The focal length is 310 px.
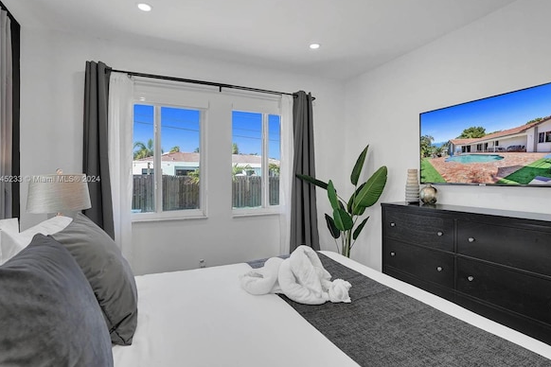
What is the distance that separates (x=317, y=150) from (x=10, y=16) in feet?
10.5

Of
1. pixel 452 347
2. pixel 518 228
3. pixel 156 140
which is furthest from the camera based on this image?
pixel 156 140

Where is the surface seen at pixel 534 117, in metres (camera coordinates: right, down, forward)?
(1.86, -0.47, 2.17)

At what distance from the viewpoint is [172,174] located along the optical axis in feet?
11.2

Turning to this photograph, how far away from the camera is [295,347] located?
115cm

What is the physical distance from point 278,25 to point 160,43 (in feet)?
3.97

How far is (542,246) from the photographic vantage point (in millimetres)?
1819

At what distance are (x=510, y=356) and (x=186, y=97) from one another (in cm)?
326

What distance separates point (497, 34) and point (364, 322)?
8.24 ft

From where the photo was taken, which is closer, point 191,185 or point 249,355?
point 249,355

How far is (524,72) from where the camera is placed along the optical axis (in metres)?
2.26

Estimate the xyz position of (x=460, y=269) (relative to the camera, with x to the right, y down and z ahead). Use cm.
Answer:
(139, 64, 229)

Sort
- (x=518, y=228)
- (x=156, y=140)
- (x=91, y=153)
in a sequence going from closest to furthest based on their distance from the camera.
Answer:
(x=518, y=228) < (x=91, y=153) < (x=156, y=140)

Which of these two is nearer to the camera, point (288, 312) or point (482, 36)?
point (288, 312)

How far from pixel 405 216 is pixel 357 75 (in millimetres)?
2078

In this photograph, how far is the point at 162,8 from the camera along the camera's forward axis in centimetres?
238

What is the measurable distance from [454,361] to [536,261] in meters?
1.29

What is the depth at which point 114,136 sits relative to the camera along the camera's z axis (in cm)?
293

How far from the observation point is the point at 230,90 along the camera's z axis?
11.5 ft

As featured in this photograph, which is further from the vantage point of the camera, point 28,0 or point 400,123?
point 400,123

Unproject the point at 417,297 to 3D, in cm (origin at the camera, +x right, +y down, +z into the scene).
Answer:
(72, 58, 156)

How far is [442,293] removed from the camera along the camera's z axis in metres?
2.42

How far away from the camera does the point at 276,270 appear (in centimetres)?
168
